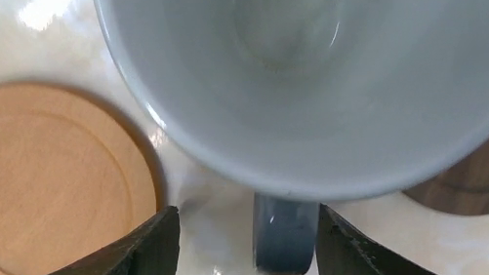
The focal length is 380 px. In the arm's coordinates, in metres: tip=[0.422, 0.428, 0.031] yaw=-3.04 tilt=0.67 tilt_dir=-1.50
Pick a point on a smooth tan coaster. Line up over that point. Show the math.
Smooth tan coaster: at (50, 182)
Spot straight below the gripper: (247, 209)
Offset right in the image ≈ -0.075 m
Offset up in the image ≈ 0.013 m
Image right, in the arm's axes = (cos(yaw), sin(yaw)) = (cos(-3.04), sin(-3.04)) = (-0.995, -0.101)
Image up, in the arm's axes = (-sin(yaw), cos(yaw)) = (0.101, -0.995)
Move = offset right · image right + offset up · image up = -0.075 · (-0.995, -0.101) + 0.013 · (0.101, -0.995) = (0.076, -0.005) m
Target = tip + move = (0.422, 0.428) + (0.076, -0.005) = (0.498, 0.423) m
Distance to move = √(0.076² + (-0.005)²) = 0.076 m
Lined up already (within 0.02 m)? 0.076 ≥ 0.02, so no
